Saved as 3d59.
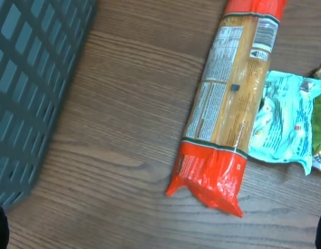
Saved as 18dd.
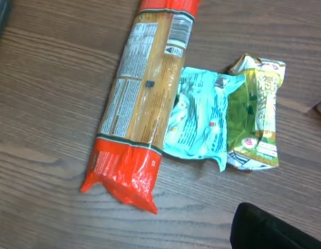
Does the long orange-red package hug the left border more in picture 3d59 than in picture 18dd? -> no
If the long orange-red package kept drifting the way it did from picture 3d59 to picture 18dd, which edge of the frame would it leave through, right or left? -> left
